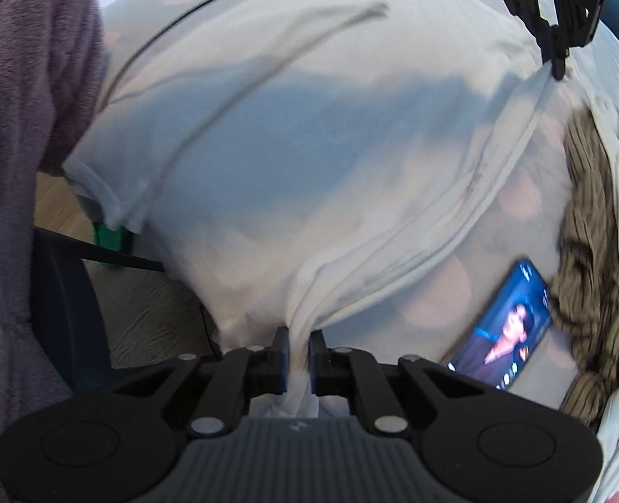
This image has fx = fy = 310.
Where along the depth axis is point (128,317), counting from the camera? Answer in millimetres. 690 millimetres.
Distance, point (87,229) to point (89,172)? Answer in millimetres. 685 millimetres.
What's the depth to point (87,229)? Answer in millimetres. 715 millimetres.
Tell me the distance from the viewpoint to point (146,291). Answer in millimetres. 709 millimetres.
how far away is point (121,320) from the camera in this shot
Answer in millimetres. 685 millimetres.
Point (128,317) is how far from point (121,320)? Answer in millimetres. 26 millimetres.
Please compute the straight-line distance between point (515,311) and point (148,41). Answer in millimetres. 421 millimetres.
